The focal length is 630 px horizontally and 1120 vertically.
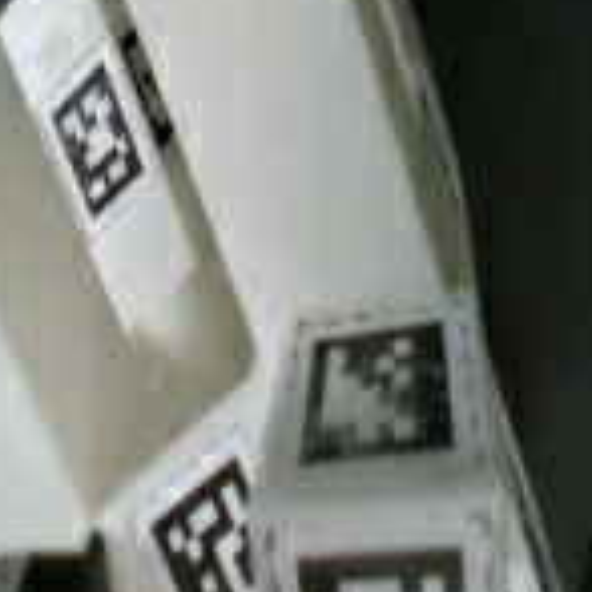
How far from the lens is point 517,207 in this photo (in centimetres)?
19.5

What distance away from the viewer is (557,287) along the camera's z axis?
199 mm

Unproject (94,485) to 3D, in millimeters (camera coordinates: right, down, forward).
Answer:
(-38, 20, 121)

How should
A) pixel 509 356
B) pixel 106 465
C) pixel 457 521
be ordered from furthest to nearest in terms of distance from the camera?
pixel 509 356, pixel 106 465, pixel 457 521

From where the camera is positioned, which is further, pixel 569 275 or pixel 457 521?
pixel 569 275

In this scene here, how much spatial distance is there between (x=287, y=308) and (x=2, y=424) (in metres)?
0.05

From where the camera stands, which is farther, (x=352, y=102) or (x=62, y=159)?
(x=62, y=159)

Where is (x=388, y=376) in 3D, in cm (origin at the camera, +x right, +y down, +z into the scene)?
(1.3, 0.6, 9.0)

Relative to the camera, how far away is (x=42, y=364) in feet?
0.39

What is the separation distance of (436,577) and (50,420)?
0.240 ft

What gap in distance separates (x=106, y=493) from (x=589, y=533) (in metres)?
0.17

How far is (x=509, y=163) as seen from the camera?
0.19 meters

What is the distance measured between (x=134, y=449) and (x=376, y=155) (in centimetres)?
6.2

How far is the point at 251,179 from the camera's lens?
0.10m

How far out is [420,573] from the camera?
0.08m

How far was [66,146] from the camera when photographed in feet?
0.60

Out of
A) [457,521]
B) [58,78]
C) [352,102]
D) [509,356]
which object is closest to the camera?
[457,521]

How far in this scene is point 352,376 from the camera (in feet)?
0.30

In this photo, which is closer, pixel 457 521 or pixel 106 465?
pixel 457 521

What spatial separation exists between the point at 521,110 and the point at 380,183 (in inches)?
4.27

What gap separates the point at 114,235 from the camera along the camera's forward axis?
0.19 metres

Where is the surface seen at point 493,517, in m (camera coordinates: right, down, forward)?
(0.023, 0.014, 0.073)

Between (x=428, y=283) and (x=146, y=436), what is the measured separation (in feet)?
0.20
